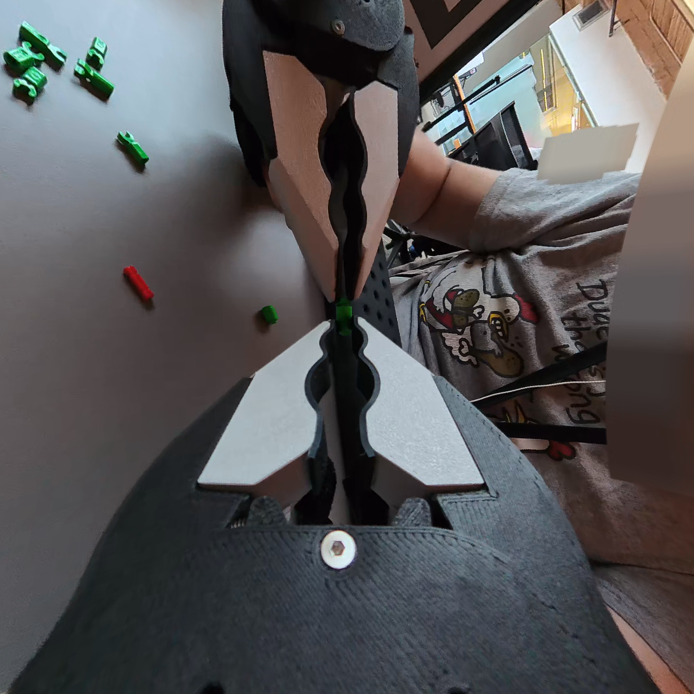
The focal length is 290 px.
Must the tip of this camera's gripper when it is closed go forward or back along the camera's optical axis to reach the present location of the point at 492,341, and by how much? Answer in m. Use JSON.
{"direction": "forward", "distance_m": 0.146}

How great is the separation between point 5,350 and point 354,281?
12.7 cm

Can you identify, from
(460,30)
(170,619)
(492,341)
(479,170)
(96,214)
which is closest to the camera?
(170,619)

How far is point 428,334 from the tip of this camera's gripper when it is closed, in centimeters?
21.1

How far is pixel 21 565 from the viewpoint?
0.086 metres

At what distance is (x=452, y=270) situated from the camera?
1.186 feet

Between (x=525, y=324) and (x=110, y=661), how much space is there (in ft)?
1.066

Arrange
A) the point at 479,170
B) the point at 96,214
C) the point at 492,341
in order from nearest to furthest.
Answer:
the point at 96,214
the point at 492,341
the point at 479,170

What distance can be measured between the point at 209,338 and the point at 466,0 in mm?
602

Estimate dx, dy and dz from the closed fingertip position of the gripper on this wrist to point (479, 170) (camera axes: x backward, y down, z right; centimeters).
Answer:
(-18.7, -19.1, 15.6)

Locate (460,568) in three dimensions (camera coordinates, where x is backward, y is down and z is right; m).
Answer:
(-0.048, 0.036, 0.019)

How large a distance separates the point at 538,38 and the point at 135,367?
7519 millimetres

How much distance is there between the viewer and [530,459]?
28.5 centimetres

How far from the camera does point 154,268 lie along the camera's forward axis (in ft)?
0.458

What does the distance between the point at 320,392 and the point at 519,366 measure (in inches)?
10.26

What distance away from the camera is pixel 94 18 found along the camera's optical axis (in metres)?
0.149

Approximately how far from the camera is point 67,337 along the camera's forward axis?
108mm

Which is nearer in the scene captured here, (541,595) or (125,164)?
(541,595)

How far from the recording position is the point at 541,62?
4811mm

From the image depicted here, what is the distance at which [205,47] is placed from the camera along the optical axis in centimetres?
21.1

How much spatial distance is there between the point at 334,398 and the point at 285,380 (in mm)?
130

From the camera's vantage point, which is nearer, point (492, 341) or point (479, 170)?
point (492, 341)

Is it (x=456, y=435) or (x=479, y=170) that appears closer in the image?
(x=456, y=435)

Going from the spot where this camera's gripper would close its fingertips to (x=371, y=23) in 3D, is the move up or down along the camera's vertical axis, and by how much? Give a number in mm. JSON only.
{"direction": "up", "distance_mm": 131}

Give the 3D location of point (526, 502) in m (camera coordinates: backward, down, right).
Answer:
(-0.061, 0.032, 0.037)

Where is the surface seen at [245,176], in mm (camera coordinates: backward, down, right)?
(-208, -121, -72)

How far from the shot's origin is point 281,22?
0.118 meters
